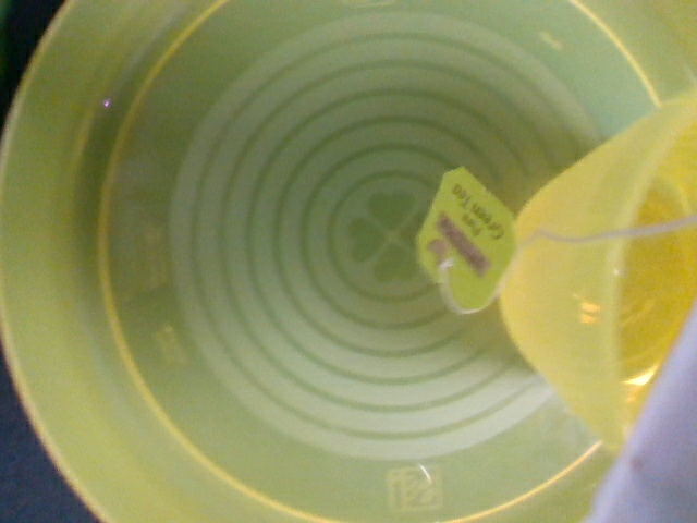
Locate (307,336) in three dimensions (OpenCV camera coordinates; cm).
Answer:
(-1.1, 1.9, 17.0)

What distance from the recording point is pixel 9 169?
0.519 ft

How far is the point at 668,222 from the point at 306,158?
0.092m

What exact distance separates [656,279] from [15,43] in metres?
0.172

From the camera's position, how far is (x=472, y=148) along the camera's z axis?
169mm

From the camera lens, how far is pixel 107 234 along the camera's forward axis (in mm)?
170

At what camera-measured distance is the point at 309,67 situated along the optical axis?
0.558 feet

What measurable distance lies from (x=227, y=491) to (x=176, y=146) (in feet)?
0.292

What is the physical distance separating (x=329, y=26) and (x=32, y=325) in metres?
0.103

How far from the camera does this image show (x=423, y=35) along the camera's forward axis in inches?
6.68

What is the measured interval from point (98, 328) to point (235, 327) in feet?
0.112

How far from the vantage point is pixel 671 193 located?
0.166 meters

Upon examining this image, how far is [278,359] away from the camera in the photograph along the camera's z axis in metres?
0.170

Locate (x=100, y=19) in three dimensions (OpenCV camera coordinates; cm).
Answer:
(-6.2, -6.0, 16.5)

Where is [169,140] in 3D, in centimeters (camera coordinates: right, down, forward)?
(-4.6, -3.1, 17.1)

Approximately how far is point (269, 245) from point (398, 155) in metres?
0.040

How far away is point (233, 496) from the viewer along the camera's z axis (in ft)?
0.556

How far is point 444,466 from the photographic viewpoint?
0.557ft
